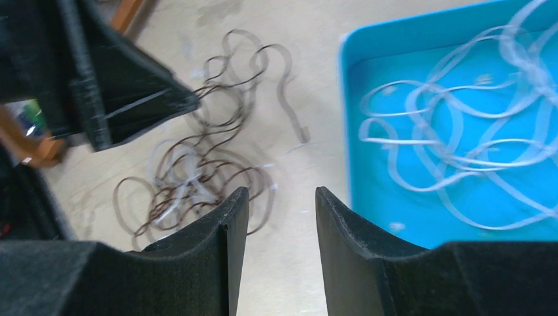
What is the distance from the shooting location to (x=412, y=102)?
24.2 centimetres

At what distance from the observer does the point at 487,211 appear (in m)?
0.216

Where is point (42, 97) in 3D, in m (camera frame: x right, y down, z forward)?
(-0.125, -0.034, 0.146)

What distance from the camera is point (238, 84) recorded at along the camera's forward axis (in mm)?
296

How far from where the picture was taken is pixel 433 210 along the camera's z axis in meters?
0.227

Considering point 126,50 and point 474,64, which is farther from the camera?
point 474,64

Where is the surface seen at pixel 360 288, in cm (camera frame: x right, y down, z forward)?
(1.6, 2.7, 6.1)

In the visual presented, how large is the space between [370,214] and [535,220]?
0.116 m

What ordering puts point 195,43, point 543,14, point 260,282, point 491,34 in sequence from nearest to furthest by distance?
point 543,14 < point 491,34 < point 260,282 < point 195,43

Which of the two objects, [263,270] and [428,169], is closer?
[428,169]

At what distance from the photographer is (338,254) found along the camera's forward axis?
8.5cm

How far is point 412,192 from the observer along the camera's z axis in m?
0.234

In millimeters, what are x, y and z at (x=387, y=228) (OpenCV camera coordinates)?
(85, 54, 237)

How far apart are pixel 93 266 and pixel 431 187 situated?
0.788 feet

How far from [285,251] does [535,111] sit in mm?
229

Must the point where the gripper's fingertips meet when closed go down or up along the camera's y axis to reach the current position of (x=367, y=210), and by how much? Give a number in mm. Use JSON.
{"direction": "down", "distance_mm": 26}

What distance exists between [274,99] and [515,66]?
0.663 ft

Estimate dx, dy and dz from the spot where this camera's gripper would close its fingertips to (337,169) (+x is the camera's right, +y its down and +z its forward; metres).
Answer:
(0.049, -0.009, 0.108)

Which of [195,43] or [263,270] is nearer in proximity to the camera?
[263,270]

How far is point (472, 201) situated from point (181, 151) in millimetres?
277

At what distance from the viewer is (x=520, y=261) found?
32mm

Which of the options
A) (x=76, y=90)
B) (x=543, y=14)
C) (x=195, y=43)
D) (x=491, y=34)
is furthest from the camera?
(x=195, y=43)

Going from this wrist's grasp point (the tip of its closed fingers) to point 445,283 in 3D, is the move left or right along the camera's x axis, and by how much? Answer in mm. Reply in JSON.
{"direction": "right", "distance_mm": 22}

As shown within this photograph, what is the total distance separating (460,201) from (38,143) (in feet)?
1.545

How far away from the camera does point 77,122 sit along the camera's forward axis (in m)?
0.164

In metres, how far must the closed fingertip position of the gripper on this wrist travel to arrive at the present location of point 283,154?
0.128

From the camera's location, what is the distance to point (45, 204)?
1.208ft
